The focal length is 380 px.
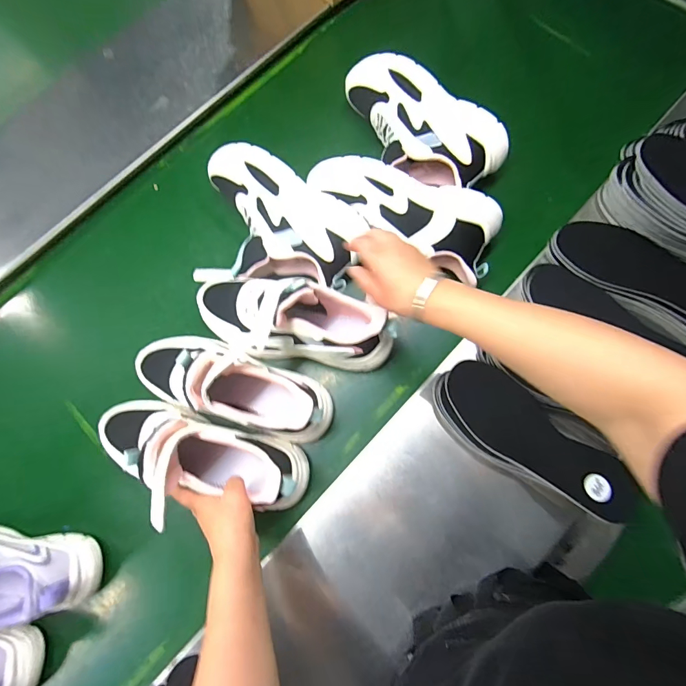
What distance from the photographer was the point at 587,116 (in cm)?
66.8

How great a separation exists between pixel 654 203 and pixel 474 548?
1.636 feet

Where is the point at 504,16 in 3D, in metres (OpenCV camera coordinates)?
(0.310, -0.626, 0.734)

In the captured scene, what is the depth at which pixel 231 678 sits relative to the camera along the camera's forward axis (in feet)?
1.00

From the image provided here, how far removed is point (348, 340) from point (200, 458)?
24.1 cm

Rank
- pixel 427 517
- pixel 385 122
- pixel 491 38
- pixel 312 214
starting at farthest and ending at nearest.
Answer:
pixel 491 38, pixel 385 122, pixel 312 214, pixel 427 517

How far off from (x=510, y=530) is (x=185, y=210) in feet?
2.17

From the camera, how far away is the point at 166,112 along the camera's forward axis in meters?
0.65

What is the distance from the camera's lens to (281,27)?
0.82 m

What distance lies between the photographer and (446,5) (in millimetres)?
761

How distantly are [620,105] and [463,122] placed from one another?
1.022 feet

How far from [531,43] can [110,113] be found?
0.77 meters

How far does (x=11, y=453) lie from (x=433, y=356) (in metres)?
0.60

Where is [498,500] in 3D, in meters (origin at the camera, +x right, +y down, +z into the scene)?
(0.190, 0.192, 0.467)

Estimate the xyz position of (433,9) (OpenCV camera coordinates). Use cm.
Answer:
(18.0, -66.6, 76.5)

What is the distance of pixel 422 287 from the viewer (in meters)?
0.37

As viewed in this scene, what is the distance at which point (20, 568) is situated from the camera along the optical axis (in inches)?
16.76

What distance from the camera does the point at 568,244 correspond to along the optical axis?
2.050 feet

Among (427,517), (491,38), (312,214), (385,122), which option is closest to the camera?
(427,517)

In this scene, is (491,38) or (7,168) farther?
(491,38)

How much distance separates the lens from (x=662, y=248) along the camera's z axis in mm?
522

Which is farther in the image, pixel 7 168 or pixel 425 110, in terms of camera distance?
pixel 7 168
